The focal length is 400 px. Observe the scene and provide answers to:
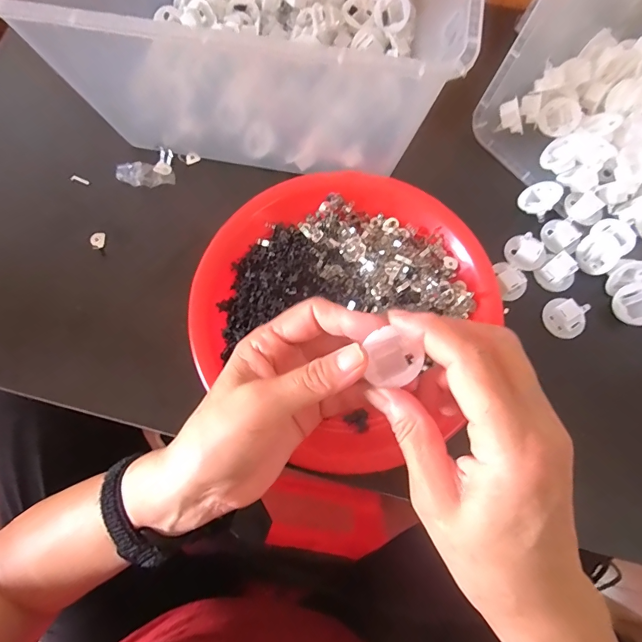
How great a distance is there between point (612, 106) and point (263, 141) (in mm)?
300

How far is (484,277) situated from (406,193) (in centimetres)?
9.6

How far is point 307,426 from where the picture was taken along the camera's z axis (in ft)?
0.782

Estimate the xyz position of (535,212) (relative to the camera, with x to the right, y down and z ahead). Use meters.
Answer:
(0.185, -0.093, 0.341)

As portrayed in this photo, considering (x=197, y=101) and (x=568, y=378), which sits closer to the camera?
(x=197, y=101)

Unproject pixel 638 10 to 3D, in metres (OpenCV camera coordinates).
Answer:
(0.286, -0.279, 0.357)

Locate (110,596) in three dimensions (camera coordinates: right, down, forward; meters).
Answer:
(-0.197, 0.258, 0.371)

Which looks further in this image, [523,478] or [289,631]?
[289,631]

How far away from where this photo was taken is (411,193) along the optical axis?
1.103ft

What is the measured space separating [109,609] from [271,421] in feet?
1.070

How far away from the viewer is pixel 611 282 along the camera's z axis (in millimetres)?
322

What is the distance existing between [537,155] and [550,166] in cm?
1.8

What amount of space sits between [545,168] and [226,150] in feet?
0.942

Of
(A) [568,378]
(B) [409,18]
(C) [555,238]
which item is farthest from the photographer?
(A) [568,378]

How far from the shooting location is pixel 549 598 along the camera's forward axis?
0.159 m

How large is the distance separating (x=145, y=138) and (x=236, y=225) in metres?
0.126

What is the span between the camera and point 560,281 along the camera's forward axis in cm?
32.8

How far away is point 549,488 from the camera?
6.05 inches

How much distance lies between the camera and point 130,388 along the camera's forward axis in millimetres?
384

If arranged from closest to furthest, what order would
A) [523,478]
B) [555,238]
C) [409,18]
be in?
[523,478], [555,238], [409,18]

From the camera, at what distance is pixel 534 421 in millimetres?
157

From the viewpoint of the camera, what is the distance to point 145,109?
1.175 feet

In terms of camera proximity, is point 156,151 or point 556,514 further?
point 156,151
